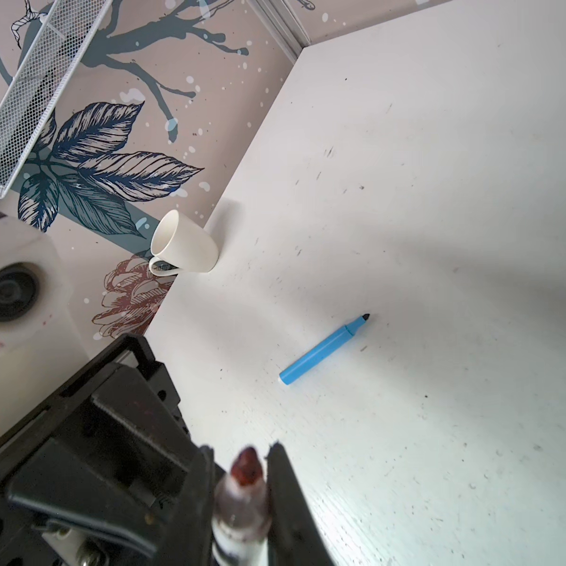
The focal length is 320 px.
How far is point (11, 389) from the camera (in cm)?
12.0
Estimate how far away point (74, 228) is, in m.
0.612
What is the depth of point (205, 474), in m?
0.080
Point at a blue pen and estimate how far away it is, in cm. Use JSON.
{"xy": [322, 351], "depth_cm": 34.2}
